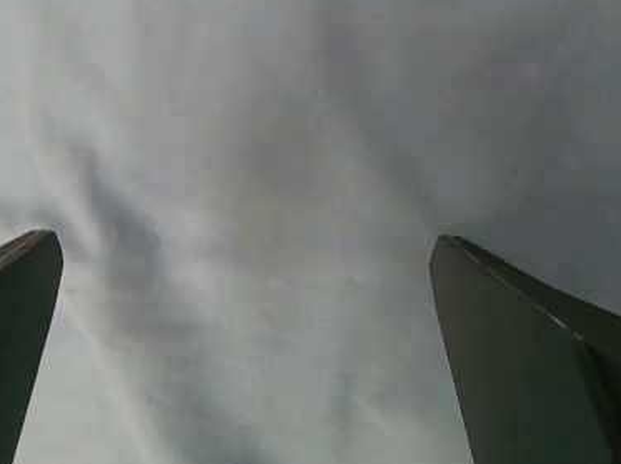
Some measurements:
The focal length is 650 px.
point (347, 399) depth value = 17.6 cm.
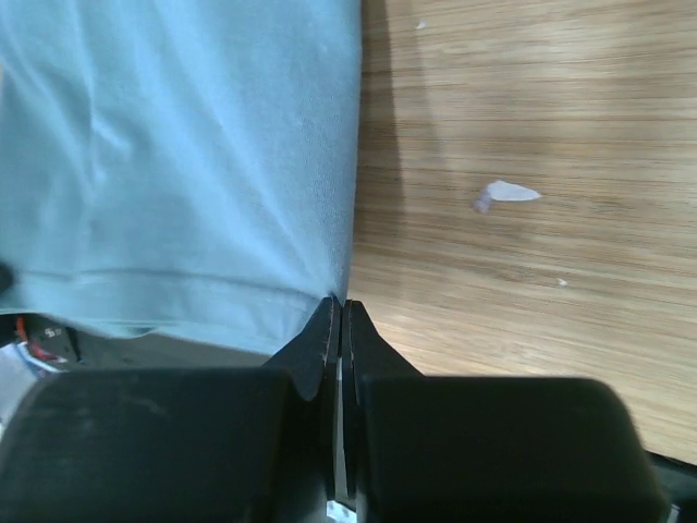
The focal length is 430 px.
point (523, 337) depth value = 16.1 cm.
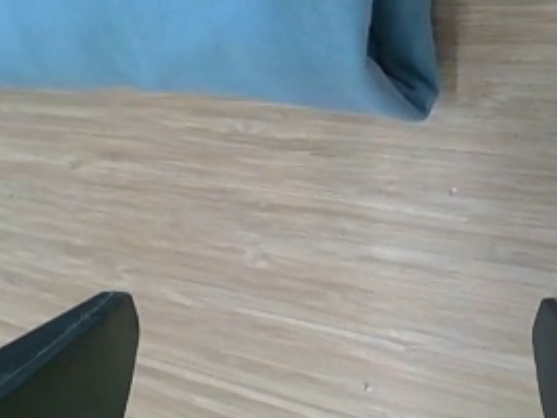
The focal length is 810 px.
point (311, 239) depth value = 29.5 cm.
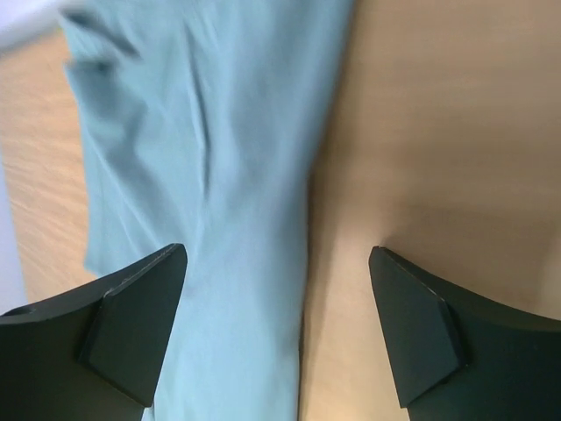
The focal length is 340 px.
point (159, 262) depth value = 11.7 cm.
